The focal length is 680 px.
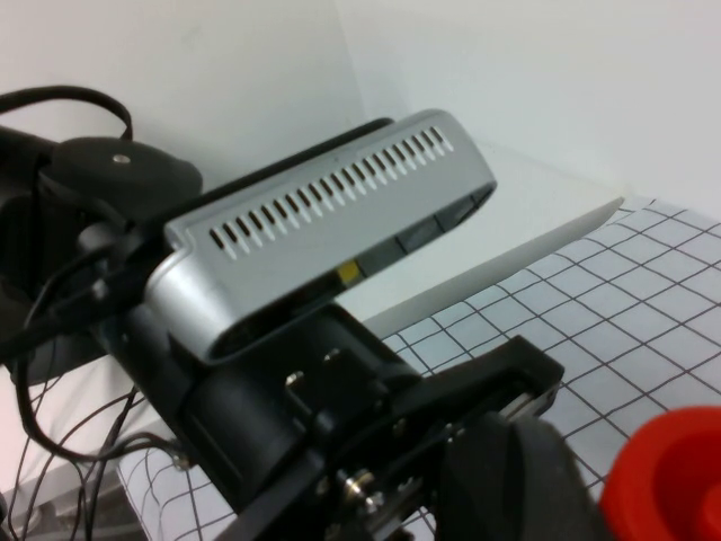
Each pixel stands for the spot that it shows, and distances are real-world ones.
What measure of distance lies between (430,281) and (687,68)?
32.6 centimetres

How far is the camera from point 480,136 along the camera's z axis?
3.490 feet

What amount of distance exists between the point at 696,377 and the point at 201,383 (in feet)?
1.489

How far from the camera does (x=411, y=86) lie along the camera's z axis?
1204mm

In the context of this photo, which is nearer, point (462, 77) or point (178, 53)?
point (462, 77)

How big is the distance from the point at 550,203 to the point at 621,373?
1.102 feet

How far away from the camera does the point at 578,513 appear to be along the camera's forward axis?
0.268 feet

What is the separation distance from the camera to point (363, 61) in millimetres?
1349

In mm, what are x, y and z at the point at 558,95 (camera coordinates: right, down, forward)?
(252, -225, 838)

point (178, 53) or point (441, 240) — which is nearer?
point (441, 240)

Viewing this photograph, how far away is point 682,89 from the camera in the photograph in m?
0.655

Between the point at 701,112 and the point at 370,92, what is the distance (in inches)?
32.63

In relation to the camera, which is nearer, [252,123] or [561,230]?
[561,230]

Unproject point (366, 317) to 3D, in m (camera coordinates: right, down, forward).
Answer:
(0.016, 0.042, 0.747)

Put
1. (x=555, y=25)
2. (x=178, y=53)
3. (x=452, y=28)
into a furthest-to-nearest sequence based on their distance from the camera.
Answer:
(x=178, y=53) > (x=452, y=28) > (x=555, y=25)

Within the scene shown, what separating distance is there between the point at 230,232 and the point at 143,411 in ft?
1.929

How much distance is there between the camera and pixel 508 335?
0.637 meters

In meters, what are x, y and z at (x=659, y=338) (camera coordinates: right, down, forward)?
(0.257, 0.050, 0.574)

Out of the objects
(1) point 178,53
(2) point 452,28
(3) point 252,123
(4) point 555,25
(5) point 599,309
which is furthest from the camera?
(3) point 252,123

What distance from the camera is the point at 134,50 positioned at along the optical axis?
43.60 inches

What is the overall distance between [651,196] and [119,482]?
634mm

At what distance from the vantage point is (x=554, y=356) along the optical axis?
594 millimetres

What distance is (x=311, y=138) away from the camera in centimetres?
136.2
